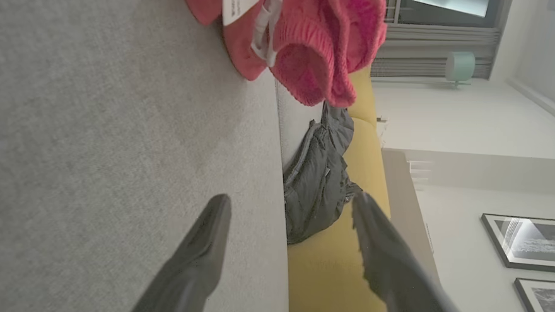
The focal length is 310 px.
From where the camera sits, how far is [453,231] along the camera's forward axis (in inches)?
70.02

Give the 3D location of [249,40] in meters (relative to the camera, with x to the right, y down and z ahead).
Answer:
(-0.019, -0.079, 0.212)

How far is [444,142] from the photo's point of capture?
7.080 feet

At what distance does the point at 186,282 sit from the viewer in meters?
0.072

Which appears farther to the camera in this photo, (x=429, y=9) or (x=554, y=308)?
(x=429, y=9)

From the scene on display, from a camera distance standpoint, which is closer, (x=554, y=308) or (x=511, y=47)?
(x=554, y=308)

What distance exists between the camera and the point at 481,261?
1.584m

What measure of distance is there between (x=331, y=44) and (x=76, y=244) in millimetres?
166

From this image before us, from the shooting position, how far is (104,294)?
144mm

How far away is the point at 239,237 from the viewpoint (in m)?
0.293

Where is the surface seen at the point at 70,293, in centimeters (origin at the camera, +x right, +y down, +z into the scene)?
(-8.5, 5.7, 12.7)

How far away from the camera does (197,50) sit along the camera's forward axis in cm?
19.9

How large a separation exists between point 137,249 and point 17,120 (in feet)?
0.285

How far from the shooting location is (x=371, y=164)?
1.321 m

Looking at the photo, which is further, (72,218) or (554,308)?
(554,308)

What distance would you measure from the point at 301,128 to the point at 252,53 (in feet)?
1.773

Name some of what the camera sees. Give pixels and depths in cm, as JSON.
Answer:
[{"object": "garment", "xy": [320, 30], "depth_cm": 17.9}]

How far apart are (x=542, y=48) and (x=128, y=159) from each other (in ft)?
12.817
